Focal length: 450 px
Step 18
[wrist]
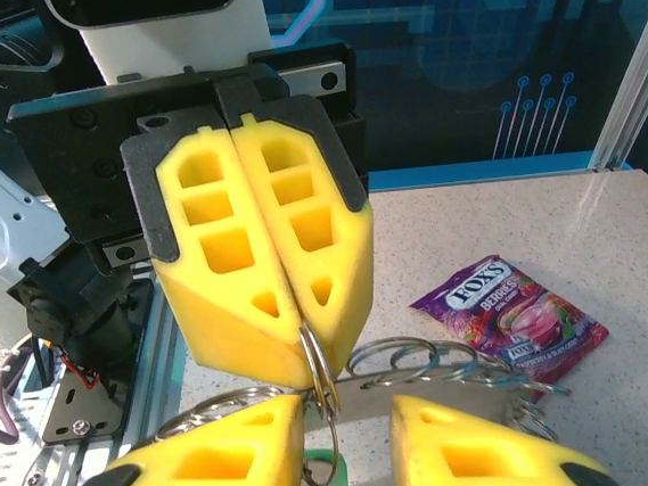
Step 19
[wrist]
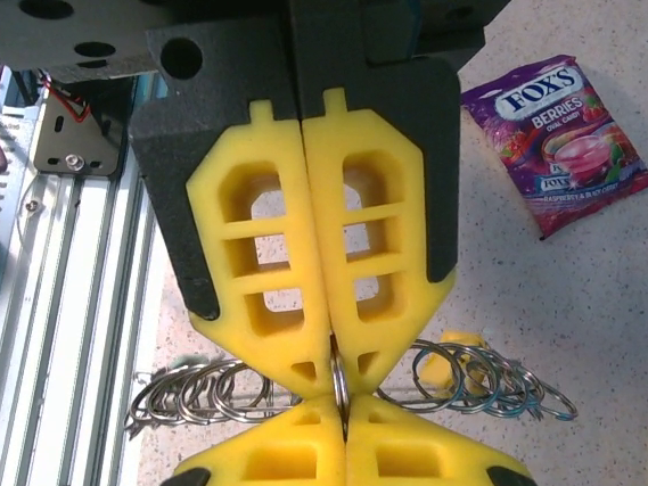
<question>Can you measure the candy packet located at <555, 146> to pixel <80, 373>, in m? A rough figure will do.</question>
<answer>0.45</answer>
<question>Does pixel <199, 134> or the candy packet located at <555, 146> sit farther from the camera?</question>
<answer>candy packet located at <555, 146></answer>
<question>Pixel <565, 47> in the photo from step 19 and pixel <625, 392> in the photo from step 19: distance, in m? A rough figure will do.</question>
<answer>0.35</answer>
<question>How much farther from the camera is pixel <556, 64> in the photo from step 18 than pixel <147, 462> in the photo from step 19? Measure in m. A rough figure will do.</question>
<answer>0.32</answer>
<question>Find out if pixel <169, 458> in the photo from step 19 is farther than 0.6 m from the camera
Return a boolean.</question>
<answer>false</answer>
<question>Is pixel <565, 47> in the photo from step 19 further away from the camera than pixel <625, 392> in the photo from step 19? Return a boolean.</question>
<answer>true</answer>
